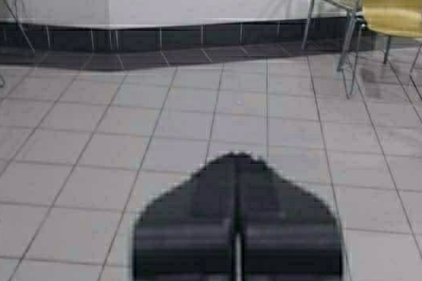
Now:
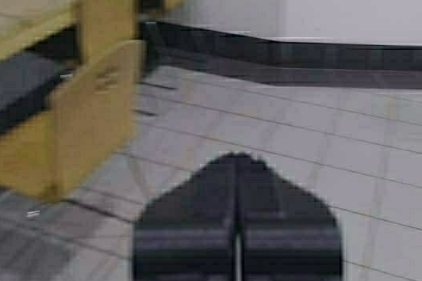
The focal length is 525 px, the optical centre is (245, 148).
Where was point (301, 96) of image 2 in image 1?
[134, 79]
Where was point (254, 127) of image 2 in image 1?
[89, 112]
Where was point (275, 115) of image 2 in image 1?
[110, 98]
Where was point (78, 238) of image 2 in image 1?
out of view
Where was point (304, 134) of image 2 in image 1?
[139, 112]
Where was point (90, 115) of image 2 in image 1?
out of view
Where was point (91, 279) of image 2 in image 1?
out of view
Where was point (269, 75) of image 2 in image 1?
[101, 63]
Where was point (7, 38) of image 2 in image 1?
out of view
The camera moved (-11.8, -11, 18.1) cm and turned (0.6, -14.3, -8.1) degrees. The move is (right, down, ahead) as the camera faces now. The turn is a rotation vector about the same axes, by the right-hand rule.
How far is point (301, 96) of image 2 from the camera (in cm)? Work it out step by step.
Same point in image 1: (134, 79)
Lens distortion: small
Without the rotation = (134, 79) rotated by (-0.6, 14.3, 8.1) degrees = (276, 80)
Parallax in x = 276 - 301 = -25 px
Pixels from centre = 276 - 245 = 31 px
Depth = (focal length * move right - pixels from centre * move ahead) / parallax = (525 * (-11.8) - 31 * 18.1) / (-25) = (-6195 - 561.1) / (-25) = -6756.1 / (-25) = 270.2 cm
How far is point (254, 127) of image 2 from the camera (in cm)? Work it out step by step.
Same point in image 1: (89, 112)
Lens distortion: small
Without the rotation = (89, 112) rotated by (-0.6, 14.3, 8.1) degrees = (230, 107)
Parallax in x = 230 - 254 = -24 px
Pixels from centre = 230 - 245 = -15 px
Depth = (focal length * move right - pixels from centre * move ahead) / parallax = (525 * (-11.8) - (-15) * 18.1) / (-24) = (-6195 - (-271.5)) / (-24) = -5923.5 / (-24) = 246.8 cm
